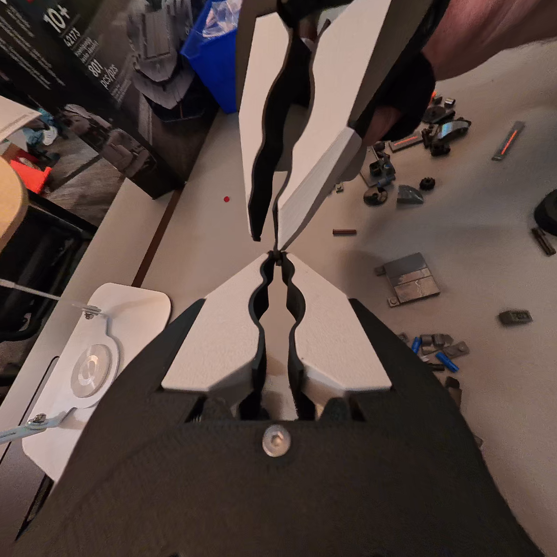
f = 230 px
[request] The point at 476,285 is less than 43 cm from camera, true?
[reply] Yes.
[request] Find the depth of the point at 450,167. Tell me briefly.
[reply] Looks like 24 cm.
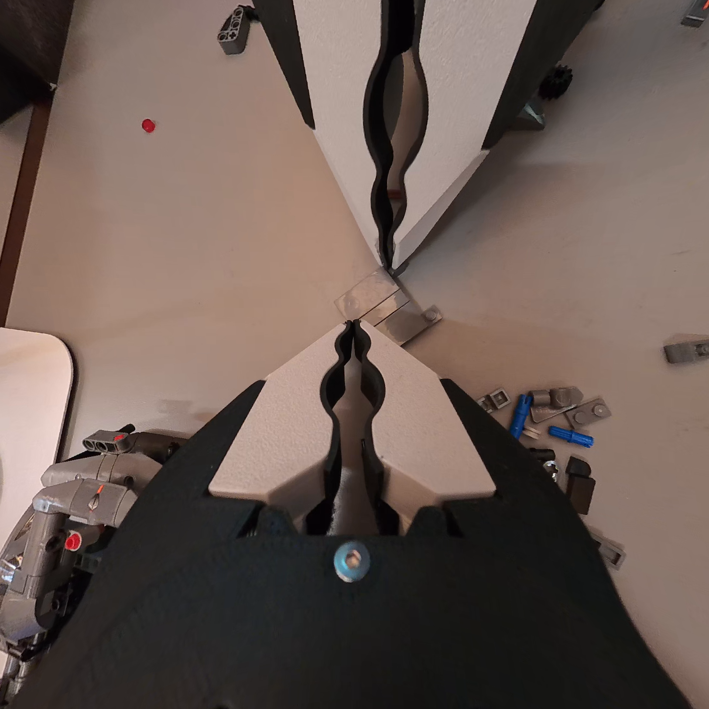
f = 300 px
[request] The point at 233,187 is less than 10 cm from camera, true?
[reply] No.
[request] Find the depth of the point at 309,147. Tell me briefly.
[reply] Looks like 18 cm.
